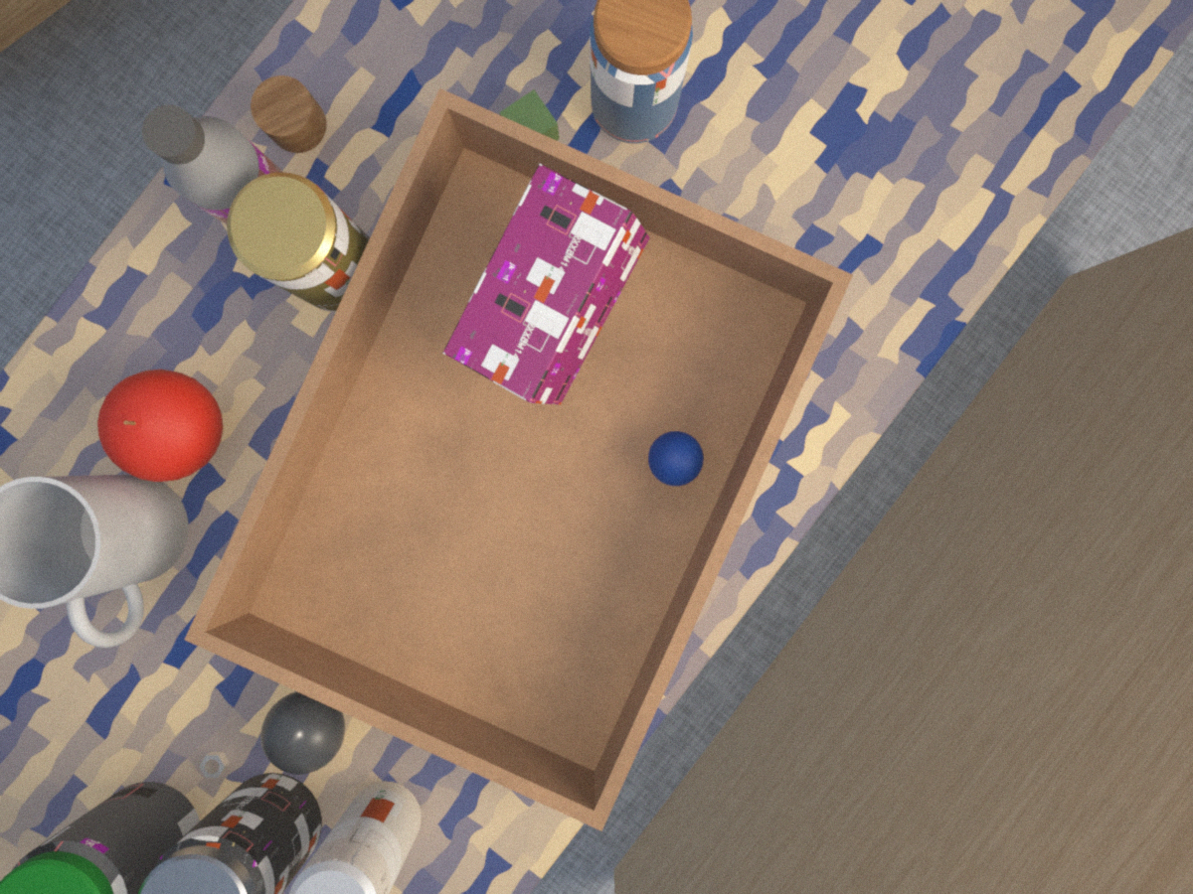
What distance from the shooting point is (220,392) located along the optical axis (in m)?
0.642

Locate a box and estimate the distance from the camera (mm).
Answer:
(548, 288), 508 mm

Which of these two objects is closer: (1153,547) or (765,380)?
(765,380)

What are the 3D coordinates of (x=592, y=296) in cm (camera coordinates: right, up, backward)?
(-0.3, 9.0, -51.5)

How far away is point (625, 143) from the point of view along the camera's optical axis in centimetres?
64.5

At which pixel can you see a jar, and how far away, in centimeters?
(638,65), 52.0 centimeters

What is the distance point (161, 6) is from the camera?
5.180ft

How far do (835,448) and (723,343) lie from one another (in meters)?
0.115

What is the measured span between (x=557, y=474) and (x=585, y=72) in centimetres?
30.2

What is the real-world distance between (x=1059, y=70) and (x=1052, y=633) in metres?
0.536

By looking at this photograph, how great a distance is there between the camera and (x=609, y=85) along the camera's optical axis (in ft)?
1.824

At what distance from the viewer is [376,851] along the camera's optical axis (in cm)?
53.5

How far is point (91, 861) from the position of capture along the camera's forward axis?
0.527 m

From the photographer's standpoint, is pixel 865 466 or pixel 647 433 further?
pixel 865 466

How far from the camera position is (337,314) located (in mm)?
568

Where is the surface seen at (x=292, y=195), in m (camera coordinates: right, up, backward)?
(-0.184, 0.153, -0.522)

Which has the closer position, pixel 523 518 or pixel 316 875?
pixel 316 875

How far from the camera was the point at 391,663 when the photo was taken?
63.5 centimetres

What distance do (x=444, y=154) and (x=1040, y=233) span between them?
1341mm
